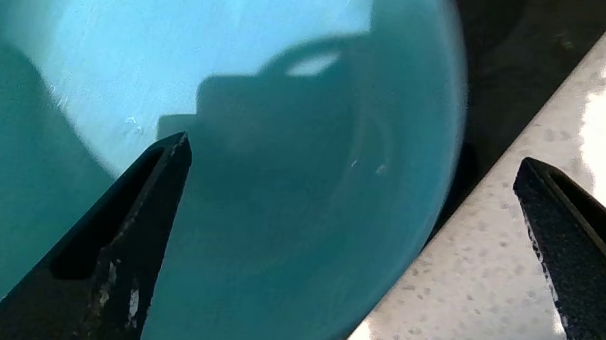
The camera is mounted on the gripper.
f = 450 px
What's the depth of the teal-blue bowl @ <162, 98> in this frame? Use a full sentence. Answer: The range from the camera to the teal-blue bowl @ <162, 98> is 14.6 centimetres.
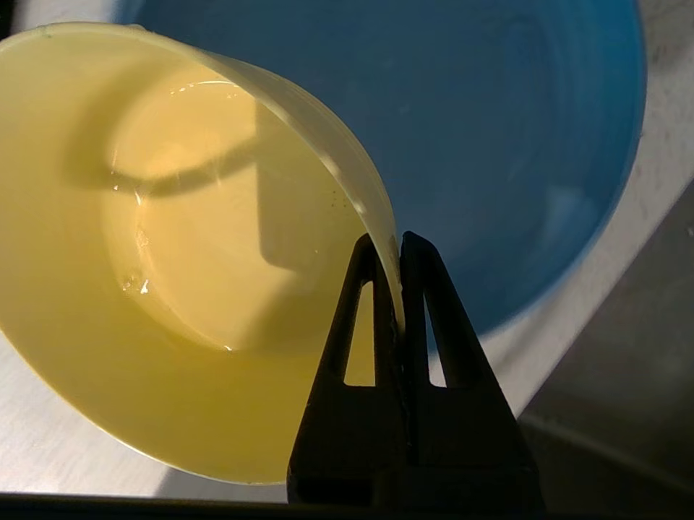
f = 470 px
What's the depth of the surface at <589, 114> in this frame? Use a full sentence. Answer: The range from the camera to the surface at <589, 114> is 18.4 centimetres.
